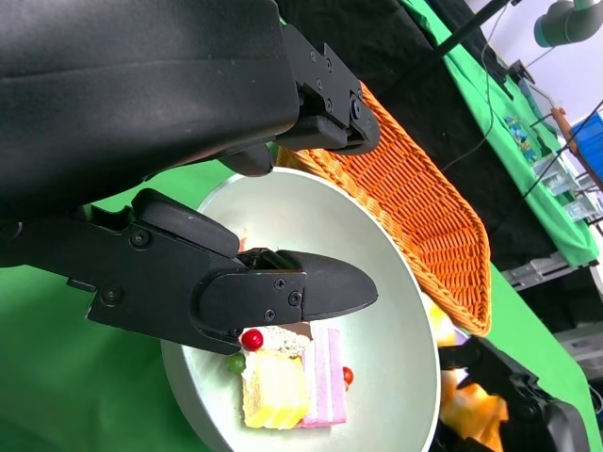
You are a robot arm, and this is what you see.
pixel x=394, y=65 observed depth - 85 cm.
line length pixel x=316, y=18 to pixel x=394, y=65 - 21 cm.
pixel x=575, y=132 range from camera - 96 cm.
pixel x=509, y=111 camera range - 101 cm.
